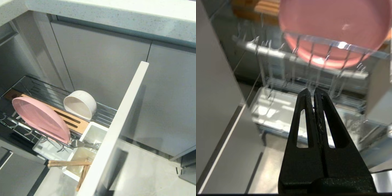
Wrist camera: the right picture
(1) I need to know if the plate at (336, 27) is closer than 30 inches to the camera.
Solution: Yes.
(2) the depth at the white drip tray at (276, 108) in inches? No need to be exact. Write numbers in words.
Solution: Thirty inches.
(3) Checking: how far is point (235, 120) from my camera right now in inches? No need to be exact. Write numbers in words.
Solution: Nineteen inches.
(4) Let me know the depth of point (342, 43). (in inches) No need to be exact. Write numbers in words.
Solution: Fourteen inches.
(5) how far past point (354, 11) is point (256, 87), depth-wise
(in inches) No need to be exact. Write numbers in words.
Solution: Nineteen inches.
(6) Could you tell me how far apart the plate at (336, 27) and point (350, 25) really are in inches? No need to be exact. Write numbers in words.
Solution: One inch.
